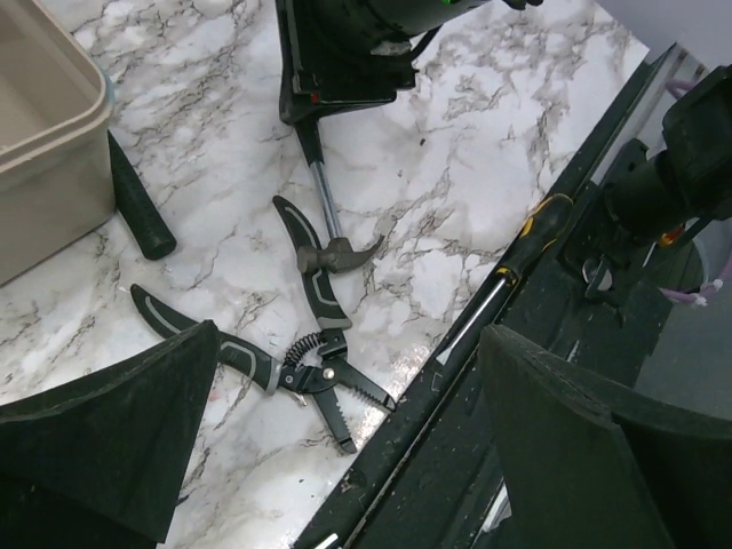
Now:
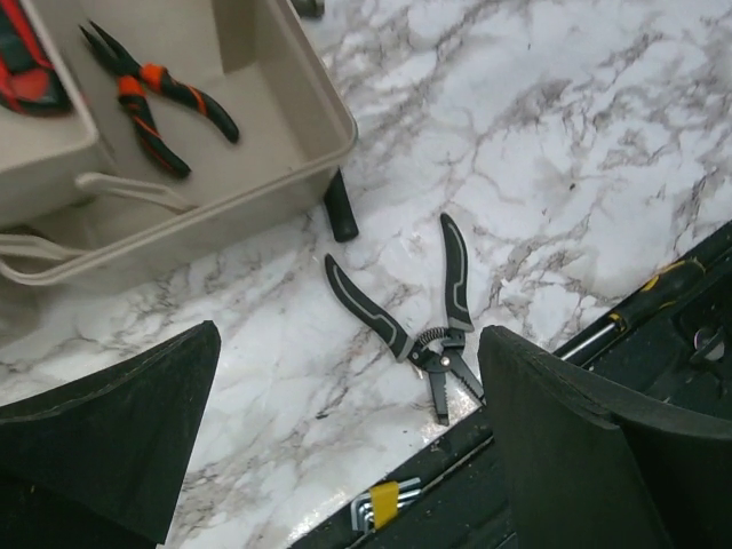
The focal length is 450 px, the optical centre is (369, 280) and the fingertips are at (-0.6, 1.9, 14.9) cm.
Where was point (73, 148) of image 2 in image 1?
out of view
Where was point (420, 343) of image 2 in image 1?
[291, 362]
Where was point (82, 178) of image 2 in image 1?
out of view
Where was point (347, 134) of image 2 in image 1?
[95, 88]
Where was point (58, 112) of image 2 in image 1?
out of view
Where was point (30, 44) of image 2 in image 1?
out of view
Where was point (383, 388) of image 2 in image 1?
[258, 433]
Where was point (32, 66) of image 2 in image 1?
out of view
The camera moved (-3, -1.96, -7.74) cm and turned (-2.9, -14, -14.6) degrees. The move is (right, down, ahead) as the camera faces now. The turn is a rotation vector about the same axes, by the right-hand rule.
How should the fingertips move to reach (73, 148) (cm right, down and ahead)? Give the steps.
Match in image 1: out of view, so can't triangulate
Depth ≈ 19.7 cm
Right of the camera ≈ -13.1 cm
Down from the camera ≈ -5.9 cm
From the fingertips = (right, down, depth) - fingertips = (-13.1, -5.9, 19.7) - (-0.6, 1.9, 14.9) = (-12.5, -7.8, 4.8) cm
Would the fingertips close on that exact spot? no
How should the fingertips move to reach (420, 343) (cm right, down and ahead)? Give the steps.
Match in image 1: (291, 362)
Lens distortion: small
With the camera's turn undone = (291, 362) rotated by (2.9, 14, 14.6) degrees = (386, 330)
Parallax in x = 386 - 420 = -34 px
Pixels from centre = 386 - 369 = 17 px
Depth = (focal length * move right - pixels from centre * move ahead) / parallax = (450 * (-3) - 17 * (-7.74)) / (-34) = (-1350 - (-131.58)) / (-34) = -1218.42 / (-34) = 35.8 cm
Right of the camera = (x - centre x) * depth / focal length = (420 - 369) * 35.8 / 450 = 4.1 cm
Down from the camera = (y - centre y) * depth / focal length = (343 - 280) * 35.8 / 450 = 5.0 cm
From the fingertips = (right, down, depth) - fingertips = (4.1, 5.0, 35.8) - (-0.6, 1.9, 14.9) = (4.7, 3.1, 20.9) cm
Would the fingertips close on that exact spot? no
